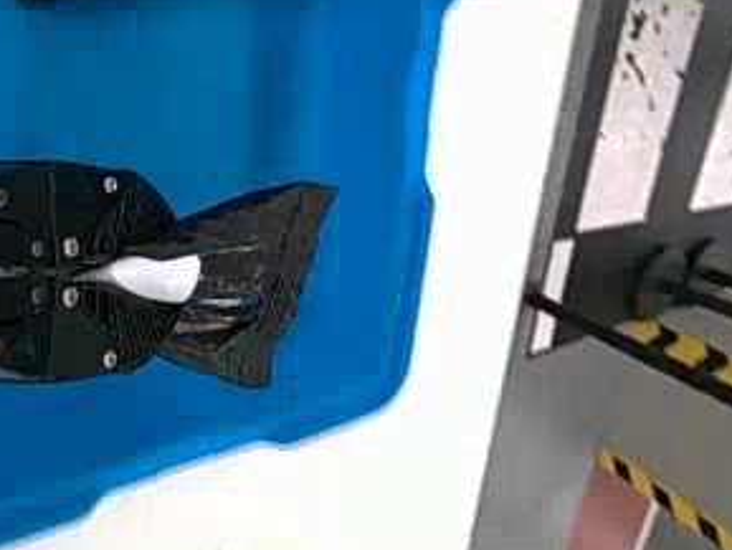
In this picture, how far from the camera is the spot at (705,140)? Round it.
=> Roughly 208 cm from the viewpoint.
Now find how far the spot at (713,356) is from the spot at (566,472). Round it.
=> The distance is about 80 cm.
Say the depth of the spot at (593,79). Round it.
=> Maybe 159 cm.
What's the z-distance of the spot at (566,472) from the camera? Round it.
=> Its depth is about 246 cm.
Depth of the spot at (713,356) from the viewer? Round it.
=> I'd estimate 211 cm.
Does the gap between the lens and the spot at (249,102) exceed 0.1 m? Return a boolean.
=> True
